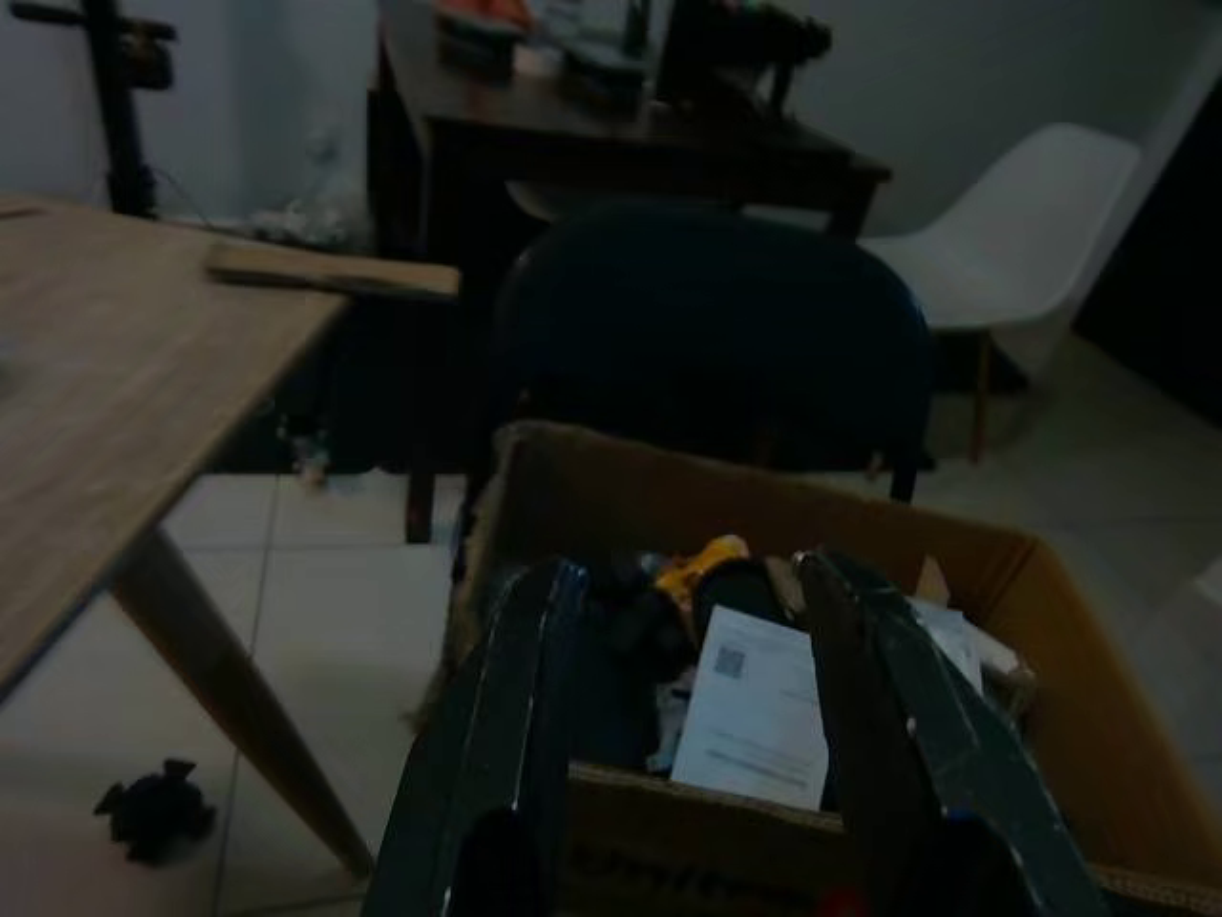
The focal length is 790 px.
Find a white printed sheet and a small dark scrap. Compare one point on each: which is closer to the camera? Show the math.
White printed sheet: pixel (758, 711), depth ≈ 50.4 cm
Small dark scrap: pixel (153, 809), depth ≈ 82.9 cm
Compare the depths: 50.4 < 82.9
Closer: white printed sheet
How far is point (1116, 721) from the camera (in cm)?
53.9
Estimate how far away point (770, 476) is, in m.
0.65
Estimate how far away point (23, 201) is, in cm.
48.1
